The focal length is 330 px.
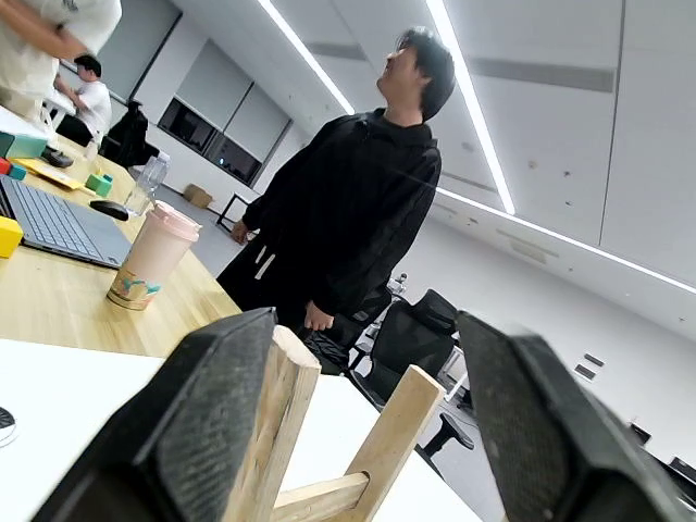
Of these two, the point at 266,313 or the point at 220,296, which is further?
the point at 220,296

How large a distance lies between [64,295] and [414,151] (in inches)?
37.08

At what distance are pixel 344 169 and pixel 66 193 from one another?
790 mm

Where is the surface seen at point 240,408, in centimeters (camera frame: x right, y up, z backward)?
(-2.7, -2.9, -7.8)

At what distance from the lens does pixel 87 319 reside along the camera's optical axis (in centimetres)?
50.0

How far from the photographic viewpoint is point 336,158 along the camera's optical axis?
42.79 inches

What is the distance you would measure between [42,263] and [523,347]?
74.8cm

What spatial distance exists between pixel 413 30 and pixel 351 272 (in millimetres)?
774

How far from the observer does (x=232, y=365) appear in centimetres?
7.3

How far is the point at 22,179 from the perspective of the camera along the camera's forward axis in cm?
80.1

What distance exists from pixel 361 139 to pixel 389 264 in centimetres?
42.1

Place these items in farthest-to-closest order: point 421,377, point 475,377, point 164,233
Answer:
point 164,233 → point 421,377 → point 475,377

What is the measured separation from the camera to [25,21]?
1.02 m

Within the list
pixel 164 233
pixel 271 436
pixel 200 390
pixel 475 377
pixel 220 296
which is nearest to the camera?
pixel 200 390

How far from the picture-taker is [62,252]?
24.09 inches

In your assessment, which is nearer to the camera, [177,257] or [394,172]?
[177,257]

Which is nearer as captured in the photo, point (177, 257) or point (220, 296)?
point (177, 257)

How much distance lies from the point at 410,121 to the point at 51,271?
100.7 centimetres

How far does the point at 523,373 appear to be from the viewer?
0.06 meters

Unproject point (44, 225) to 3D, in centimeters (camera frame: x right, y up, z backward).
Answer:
(-61.9, 11.6, -64.8)

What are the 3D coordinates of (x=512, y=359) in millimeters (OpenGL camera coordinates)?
(31, -15, -67)

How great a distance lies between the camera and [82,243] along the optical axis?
26.66 inches

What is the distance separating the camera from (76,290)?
544 millimetres
